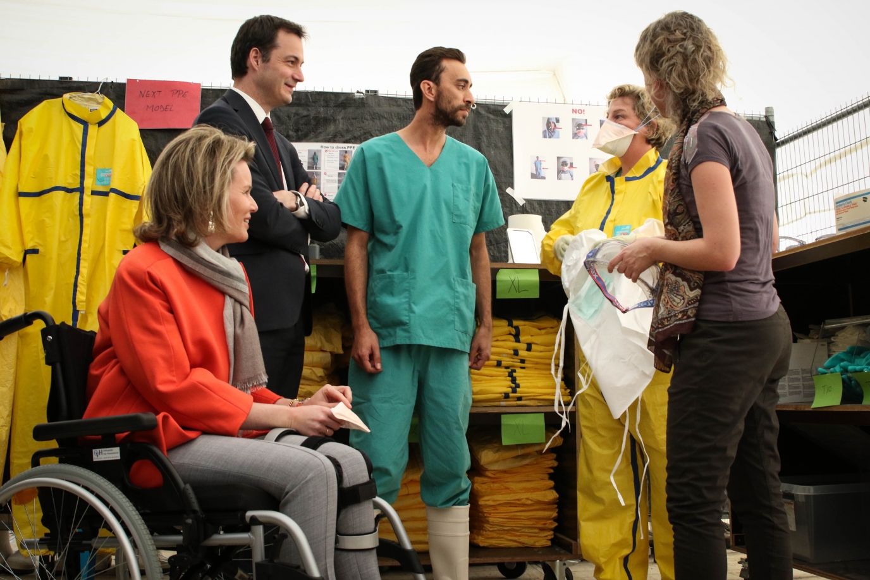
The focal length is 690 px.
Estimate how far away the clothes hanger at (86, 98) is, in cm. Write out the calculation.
Opposite edges: (67, 95), (104, 82)
Physical span ~ 16.2 cm
Span in the image = sqrt((104 - 67)**2 + (95 - 82)**2) = 39 px
Depth = focal length * physical span / span in the image = 690 * 16.2 / 39 = 286.6 cm
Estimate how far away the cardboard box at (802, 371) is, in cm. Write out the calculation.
Opposite edges: (814, 340), (792, 403)
Physical span ~ 22.3 cm
Span in the image = sqrt((814 - 792)**2 + (403 - 340)**2) = 67 px
Depth = focal length * physical span / span in the image = 690 * 22.3 / 67 = 229.7 cm
